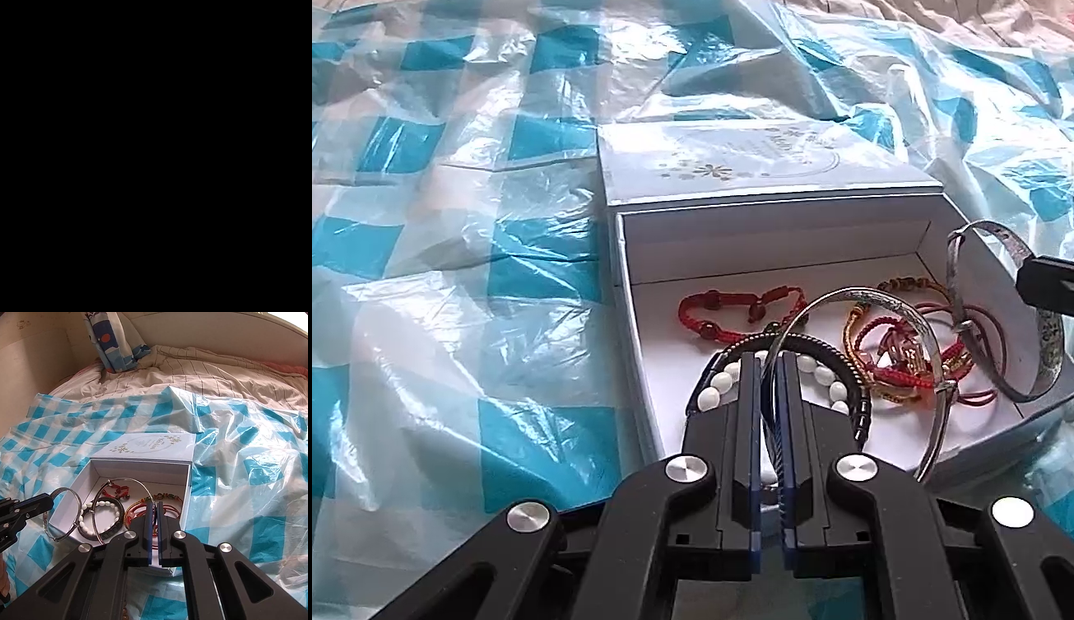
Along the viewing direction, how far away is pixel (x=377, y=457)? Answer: 150 millimetres
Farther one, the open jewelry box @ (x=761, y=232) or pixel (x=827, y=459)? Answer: the open jewelry box @ (x=761, y=232)
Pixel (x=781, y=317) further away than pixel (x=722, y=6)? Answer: no
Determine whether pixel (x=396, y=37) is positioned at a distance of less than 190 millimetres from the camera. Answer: no
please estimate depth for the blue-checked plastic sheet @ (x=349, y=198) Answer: 253 millimetres
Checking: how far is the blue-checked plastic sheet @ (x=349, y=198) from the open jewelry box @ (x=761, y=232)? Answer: 247 millimetres
